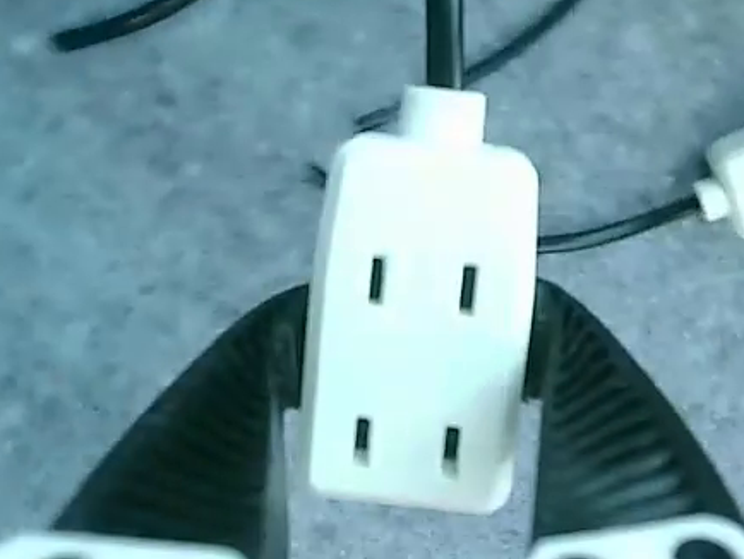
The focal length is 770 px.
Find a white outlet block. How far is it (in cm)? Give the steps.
Pixel: (422, 271)
Edges: (395, 505), (447, 90)
Span in pixels = √((447 − 395)² + (505 − 90)²) = 418 px
True span ≈ 6.2 cm
Depth = focal length × true span ÷ span in pixels = 770 × 6.2 ÷ 418 = 11.4 cm
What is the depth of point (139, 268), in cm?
21.8
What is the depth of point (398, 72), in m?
0.216
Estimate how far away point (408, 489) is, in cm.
11.5
